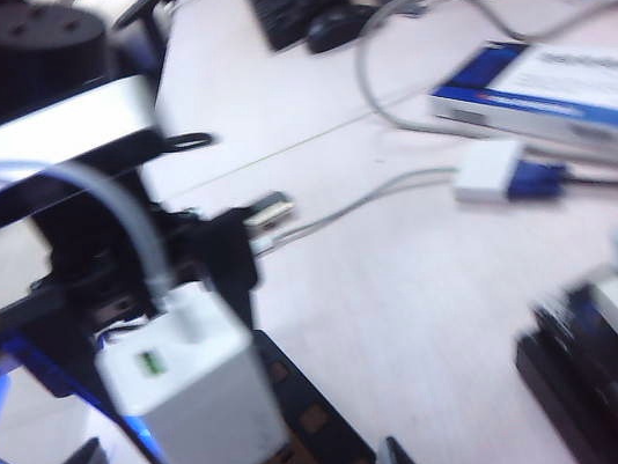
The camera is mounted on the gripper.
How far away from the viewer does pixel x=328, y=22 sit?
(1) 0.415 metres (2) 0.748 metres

2

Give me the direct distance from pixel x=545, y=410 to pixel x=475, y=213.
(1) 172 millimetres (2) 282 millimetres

1

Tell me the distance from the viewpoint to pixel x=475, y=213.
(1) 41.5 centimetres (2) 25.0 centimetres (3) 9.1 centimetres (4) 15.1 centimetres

1

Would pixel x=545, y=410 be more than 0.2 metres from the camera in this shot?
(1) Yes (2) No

1

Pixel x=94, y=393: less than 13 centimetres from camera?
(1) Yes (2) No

2

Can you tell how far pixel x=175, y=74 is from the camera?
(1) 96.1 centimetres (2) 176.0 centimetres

1

